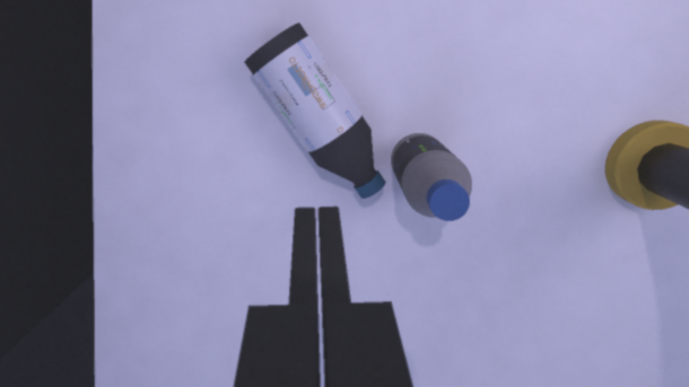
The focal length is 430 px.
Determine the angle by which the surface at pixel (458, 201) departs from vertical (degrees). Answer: ~90 deg
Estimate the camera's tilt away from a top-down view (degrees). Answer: ~19 deg
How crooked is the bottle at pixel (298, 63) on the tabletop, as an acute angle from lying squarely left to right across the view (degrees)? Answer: ~56 deg
